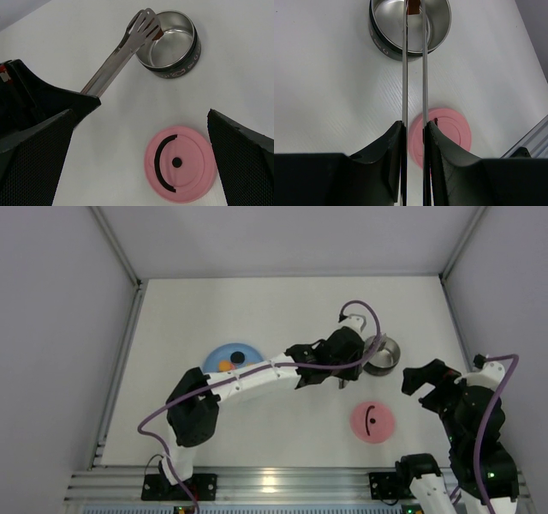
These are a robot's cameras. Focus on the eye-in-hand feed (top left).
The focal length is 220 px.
At what distance from the camera does the pink lid at (181, 162) appear? Give it in millimetres. Roughly is fine. Number only.
363
Should you shift left or right to be lined up with the pink lid at (181, 162)?
right
